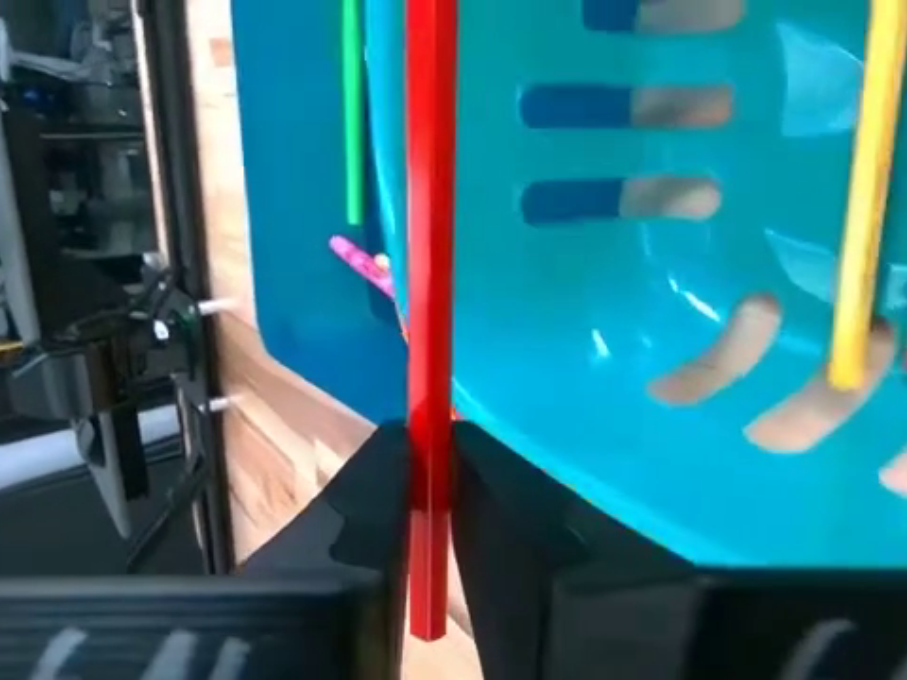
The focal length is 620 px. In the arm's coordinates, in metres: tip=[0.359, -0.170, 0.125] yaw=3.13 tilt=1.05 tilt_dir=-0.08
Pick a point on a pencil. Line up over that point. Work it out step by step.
Pencil: at (883, 91)
Spot straight below the gripper: (817, 339)
Error right in the image ≈ 0.005 m
Error up in the image ≈ 0.065 m
Image right, in the arm's axes = (cos(yaw), sin(yaw)) = (cos(3.13), sin(3.13)) = (-1.000, 0.012)
Image up, in the arm's axes = (-sin(yaw), cos(yaw)) = (-0.012, -1.000)
Move = error right × image right + error up × image up = 0.005 × (-1.000, 0.012) + 0.065 × (-0.012, -1.000) = (-0.006, -0.065) m
Goal = tip + move = (0.359, -0.170) + (-0.006, -0.065) = (0.353, -0.235) m
Distance to move = √((-0.006)² + (-0.065)²) = 0.065 m
Lined up already (within 0.02 m)? 0.065 ≥ 0.02, so no
